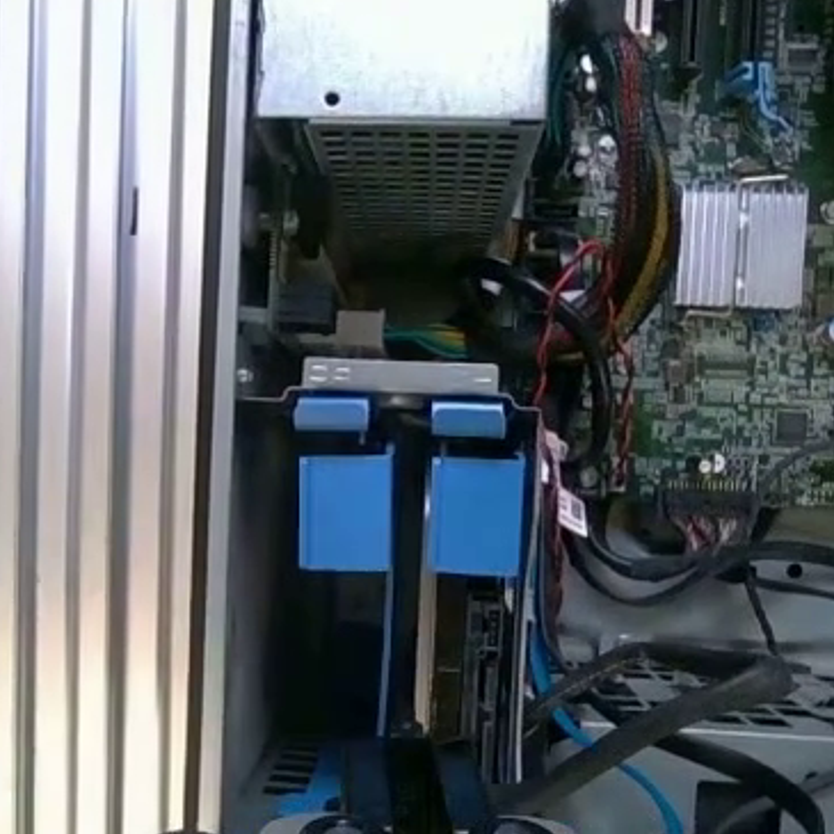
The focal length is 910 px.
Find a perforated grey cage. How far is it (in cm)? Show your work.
Position in the image: (405, 55)
Endpoints: (259, 100), (544, 100)
Apparent size = 544 − 259 = 285 px
Real size ≈ 6.1 cm
Depth = focal length × real size ÷ apparent size = 910 × 6.1 ÷ 285 = 19.5 cm
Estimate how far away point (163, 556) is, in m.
0.371
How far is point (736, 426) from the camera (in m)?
0.328
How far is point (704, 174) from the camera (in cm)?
32.5
